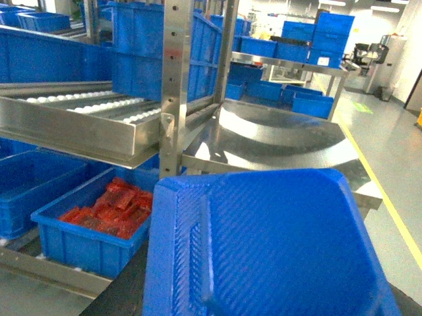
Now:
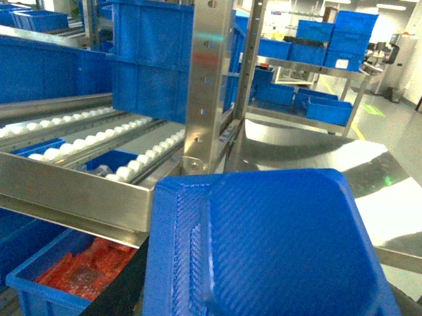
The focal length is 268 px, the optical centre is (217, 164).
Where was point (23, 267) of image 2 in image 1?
[44, 209]
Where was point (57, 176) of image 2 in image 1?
[75, 119]
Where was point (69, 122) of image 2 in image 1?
[78, 99]
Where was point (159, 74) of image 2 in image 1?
[149, 63]
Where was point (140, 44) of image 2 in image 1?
[134, 39]
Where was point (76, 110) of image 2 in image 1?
[83, 92]
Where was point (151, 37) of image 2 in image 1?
[142, 33]
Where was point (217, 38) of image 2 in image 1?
[181, 30]
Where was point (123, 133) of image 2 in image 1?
[120, 106]
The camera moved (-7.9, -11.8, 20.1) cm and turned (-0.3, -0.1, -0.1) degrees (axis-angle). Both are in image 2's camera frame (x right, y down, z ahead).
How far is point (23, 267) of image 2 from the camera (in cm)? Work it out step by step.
Same point in image 1: (44, 209)
Lens distortion: small
With the camera's turn undone = (44, 209) rotated by (0.3, 0.1, 0.1) degrees = (45, 207)
Shift in y = 207 − 267 = -60 px
Pixels from centre = 207 − 164 = 43 px
Depth = (focal length × move down − pixels from centre × move ahead) ÷ shift = (268 × (-11.8) − 43 × 20.1) ÷ (-60) = (-3162.4 − 864.3) ÷ (-60) = -4026.7 ÷ (-60) = 67.1 cm
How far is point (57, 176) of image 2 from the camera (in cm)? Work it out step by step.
Same point in image 1: (75, 119)
Lens distortion: small
With the camera's turn undone = (75, 119) rotated by (0.3, 0.1, 0.1) degrees = (76, 117)
Shift in y = 117 − 176 = -59 px
Pixels from centre = 117 − 164 = -47 px
Depth = (focal length × move down − pixels from centre × move ahead) ÷ shift = (268 × (-11.8) − (-47) × 20.1) ÷ (-59) = (-3162.4 − (-944.7)) ÷ (-59) = -2217.7 ÷ (-59) = 37.6 cm
